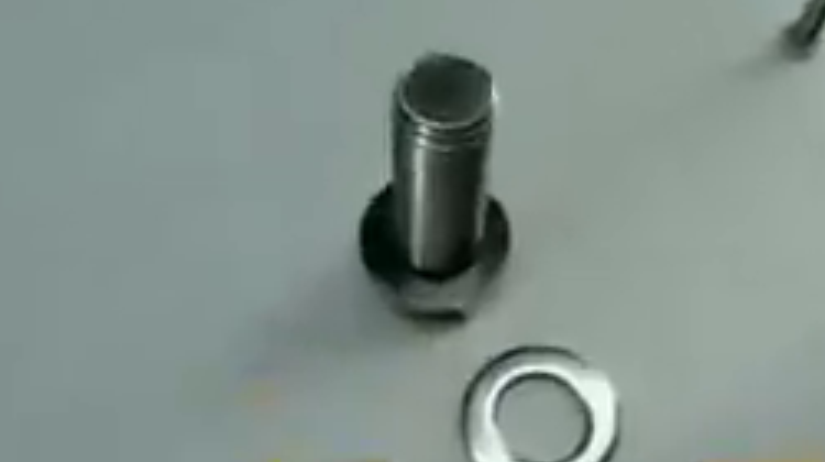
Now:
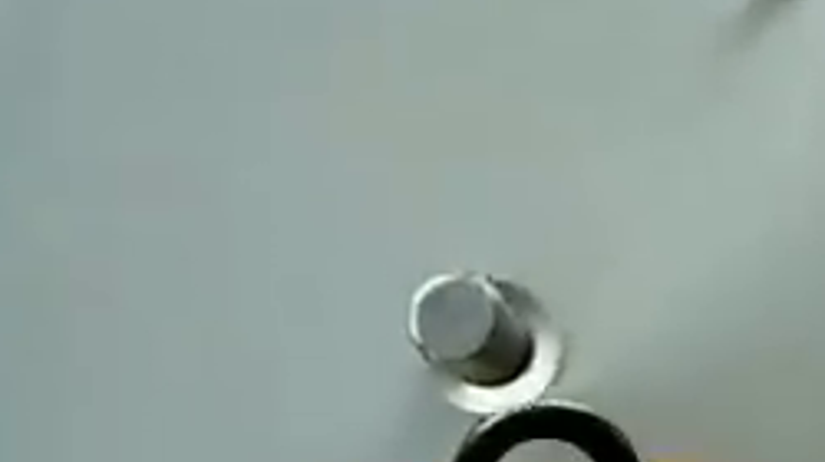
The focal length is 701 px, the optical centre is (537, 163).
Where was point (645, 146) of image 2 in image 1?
[635, 136]
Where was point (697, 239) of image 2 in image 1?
[669, 230]
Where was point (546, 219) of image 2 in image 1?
[519, 168]
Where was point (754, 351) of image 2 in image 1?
[707, 354]
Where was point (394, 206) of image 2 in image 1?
[366, 112]
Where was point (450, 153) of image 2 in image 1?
hidden
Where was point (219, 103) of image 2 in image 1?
out of view
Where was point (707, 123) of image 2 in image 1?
[700, 135]
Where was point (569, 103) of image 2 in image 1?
[570, 80]
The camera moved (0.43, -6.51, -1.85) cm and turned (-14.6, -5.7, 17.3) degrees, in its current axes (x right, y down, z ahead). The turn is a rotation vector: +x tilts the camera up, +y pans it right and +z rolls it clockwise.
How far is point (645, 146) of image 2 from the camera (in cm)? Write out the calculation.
In image 1: (635, 136)
Lens distortion: small
With the camera's turn undone = (635, 136) rotated by (14.6, 5.7, -17.3) degrees = (672, -90)
Parallax in y = -90 - 146 = -236 px
Pixels from centre = -90 - 163 = -253 px
Depth = (focal length · move down - pixels from centre · move ahead) / parallax = (701 · (-6.51) - (-253) · (-1.85)) / (-236) = (-4563.51 - 468.05) / (-236) = -5031.56 / (-236) = 21.3 cm
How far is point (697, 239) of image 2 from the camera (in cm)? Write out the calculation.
In image 1: (669, 230)
Lens distortion: small
With the camera's turn undone = (669, 230) rotated by (14.6, 5.7, -17.3) degrees = (732, -3)
Parallax in y = -3 - 239 = -242 px
Pixels from centre = -3 - 163 = -166 px
Depth = (focal length · move down - pixels from centre · move ahead) / parallax = (701 · (-6.51) - (-166) · (-1.85)) / (-242) = (-4563.51 - 307.1) / (-242) = -4870.61 / (-242) = 20.1 cm
